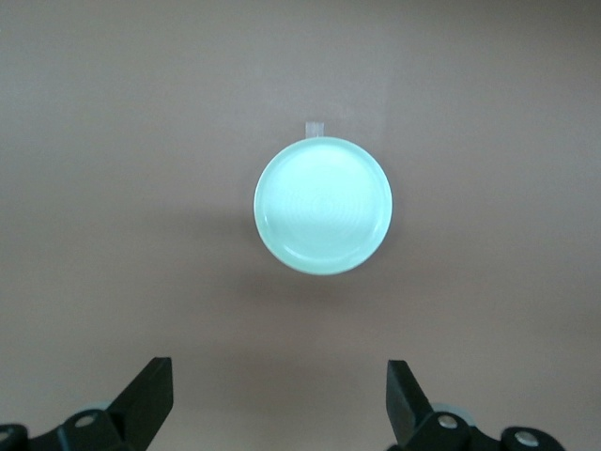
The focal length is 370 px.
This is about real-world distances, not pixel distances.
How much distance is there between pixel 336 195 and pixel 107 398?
47.1 centimetres

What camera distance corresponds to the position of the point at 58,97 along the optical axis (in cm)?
47.5

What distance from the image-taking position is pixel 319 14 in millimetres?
456

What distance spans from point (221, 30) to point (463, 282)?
47.5cm

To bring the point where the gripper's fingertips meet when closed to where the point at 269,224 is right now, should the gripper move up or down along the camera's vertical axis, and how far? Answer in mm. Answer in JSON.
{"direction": "up", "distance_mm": 70}

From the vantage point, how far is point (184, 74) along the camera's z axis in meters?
0.470

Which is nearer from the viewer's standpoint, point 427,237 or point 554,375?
point 427,237

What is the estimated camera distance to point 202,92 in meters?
0.474

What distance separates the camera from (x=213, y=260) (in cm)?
51.8

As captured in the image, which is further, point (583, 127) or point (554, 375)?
point (554, 375)

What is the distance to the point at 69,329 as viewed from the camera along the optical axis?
21.20 inches

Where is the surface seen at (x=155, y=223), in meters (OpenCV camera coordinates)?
(-0.207, -0.009, 0.508)

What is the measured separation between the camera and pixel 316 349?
0.544 m

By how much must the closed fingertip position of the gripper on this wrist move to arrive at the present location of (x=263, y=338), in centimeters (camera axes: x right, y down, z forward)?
(-4.9, 10.0, 37.7)

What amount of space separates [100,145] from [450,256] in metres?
0.508

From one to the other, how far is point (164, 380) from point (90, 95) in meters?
0.465

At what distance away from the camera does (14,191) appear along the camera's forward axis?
0.499m

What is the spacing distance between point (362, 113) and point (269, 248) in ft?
0.720

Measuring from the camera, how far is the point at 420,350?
1.786 ft

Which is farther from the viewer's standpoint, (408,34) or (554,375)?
(554,375)

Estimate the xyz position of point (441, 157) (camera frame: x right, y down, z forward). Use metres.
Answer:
(0.187, -0.098, 0.490)

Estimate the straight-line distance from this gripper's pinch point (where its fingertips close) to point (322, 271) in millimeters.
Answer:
347

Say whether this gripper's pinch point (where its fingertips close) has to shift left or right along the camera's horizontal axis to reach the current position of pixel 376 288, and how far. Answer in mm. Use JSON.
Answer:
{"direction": "right", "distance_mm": 115}

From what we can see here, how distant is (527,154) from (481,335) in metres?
0.268

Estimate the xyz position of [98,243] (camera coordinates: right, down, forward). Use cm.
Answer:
(-29.1, 2.0, 51.3)
